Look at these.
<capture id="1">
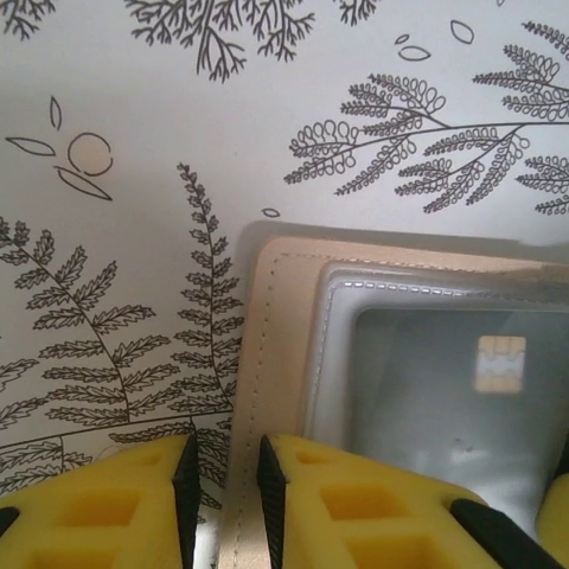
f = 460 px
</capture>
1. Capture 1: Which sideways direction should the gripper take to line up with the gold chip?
right
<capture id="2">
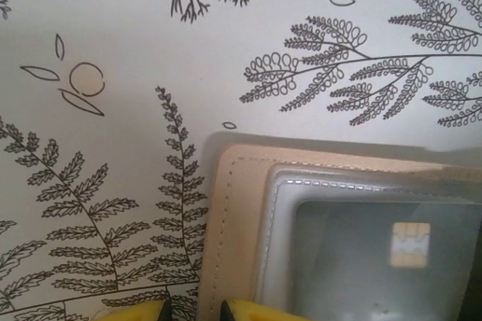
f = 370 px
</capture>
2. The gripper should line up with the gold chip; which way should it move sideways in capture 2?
right
